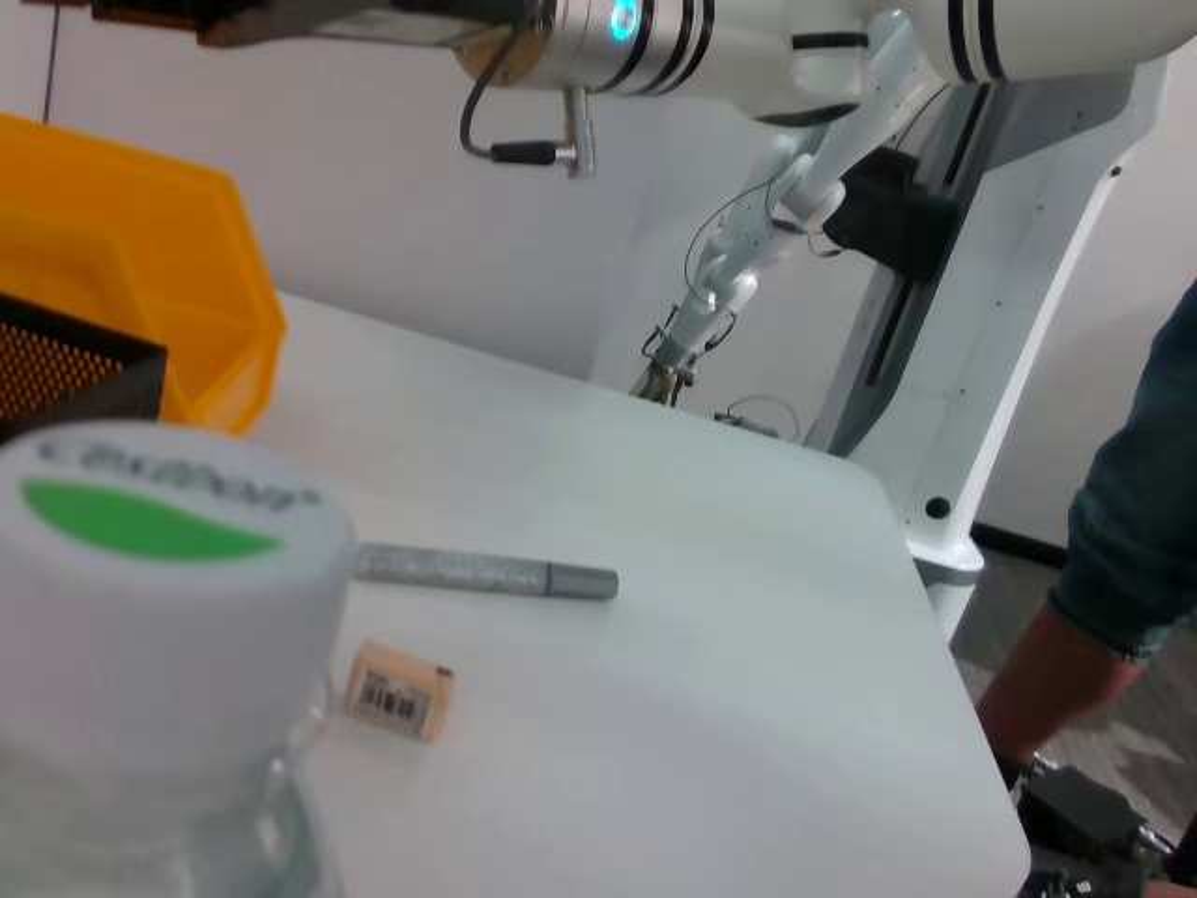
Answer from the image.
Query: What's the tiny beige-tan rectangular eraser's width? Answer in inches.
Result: 1.3
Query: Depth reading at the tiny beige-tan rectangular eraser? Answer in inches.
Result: 14.4
